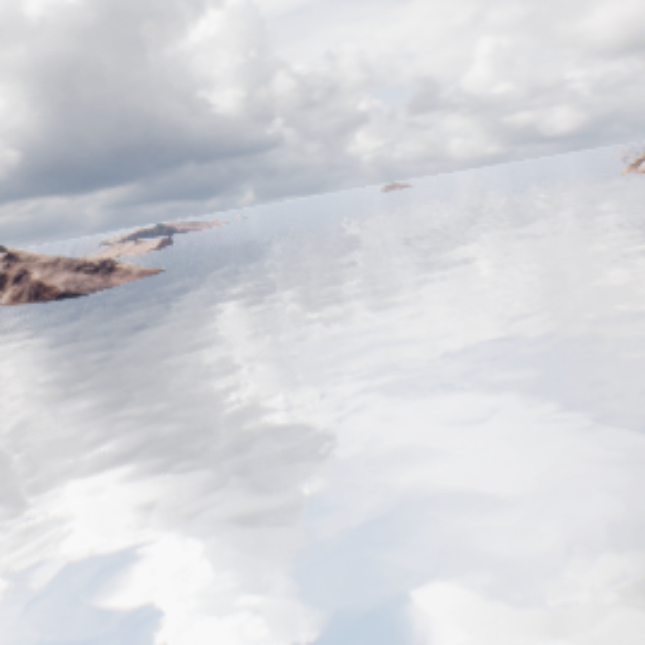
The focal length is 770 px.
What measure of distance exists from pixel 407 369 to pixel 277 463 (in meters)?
16.0

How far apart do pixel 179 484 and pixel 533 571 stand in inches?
673

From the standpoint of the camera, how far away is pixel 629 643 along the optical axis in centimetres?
2424

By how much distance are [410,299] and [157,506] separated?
4582 centimetres

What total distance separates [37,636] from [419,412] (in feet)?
77.0

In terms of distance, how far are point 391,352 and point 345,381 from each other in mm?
7123

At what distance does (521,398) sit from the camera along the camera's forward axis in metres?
44.9

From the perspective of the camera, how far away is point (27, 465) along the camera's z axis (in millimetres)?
44536

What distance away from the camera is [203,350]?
69168mm

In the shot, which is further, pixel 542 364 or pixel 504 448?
pixel 542 364

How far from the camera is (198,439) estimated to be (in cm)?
4525

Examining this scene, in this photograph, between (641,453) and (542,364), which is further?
(542,364)

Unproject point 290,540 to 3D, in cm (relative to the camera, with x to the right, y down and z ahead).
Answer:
(-163, 788, 3205)

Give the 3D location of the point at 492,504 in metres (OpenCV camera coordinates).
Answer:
(5.93, 6.38, 33.17)

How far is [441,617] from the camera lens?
2615 centimetres

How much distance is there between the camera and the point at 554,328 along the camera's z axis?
193 ft

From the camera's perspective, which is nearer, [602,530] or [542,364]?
[602,530]

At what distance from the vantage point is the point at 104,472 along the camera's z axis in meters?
41.7

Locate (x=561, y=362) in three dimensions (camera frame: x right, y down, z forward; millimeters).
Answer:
(13460, 1673, 50549)

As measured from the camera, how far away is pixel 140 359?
226 ft

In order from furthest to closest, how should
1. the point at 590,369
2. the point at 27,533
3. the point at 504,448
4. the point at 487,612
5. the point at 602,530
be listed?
the point at 590,369, the point at 504,448, the point at 27,533, the point at 602,530, the point at 487,612

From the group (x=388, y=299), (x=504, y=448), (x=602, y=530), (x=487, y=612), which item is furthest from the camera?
(x=388, y=299)

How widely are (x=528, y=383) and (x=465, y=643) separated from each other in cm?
2424
